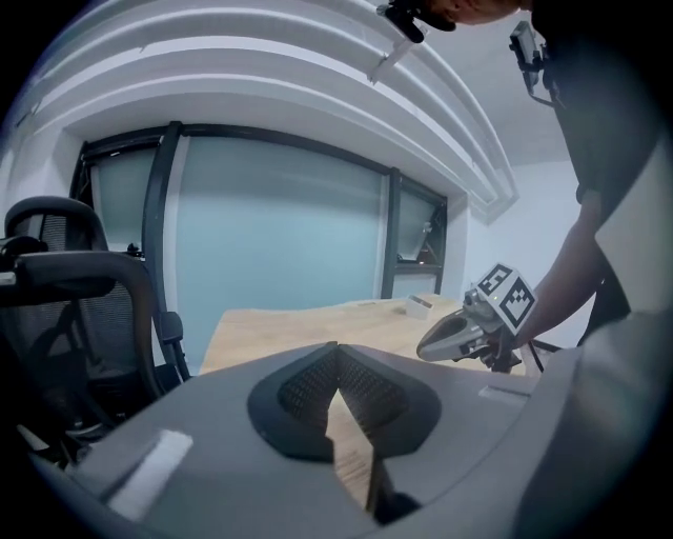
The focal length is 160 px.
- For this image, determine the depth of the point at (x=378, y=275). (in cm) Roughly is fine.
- That's 146 cm.
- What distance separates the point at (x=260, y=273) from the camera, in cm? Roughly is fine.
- The depth is 101 cm.
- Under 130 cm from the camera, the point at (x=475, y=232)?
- no
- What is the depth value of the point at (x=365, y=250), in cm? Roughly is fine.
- It's roughly 137 cm from the lens.
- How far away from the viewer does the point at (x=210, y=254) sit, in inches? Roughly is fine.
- 33 in or so.
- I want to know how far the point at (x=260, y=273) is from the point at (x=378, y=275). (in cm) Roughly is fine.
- About 101 cm.
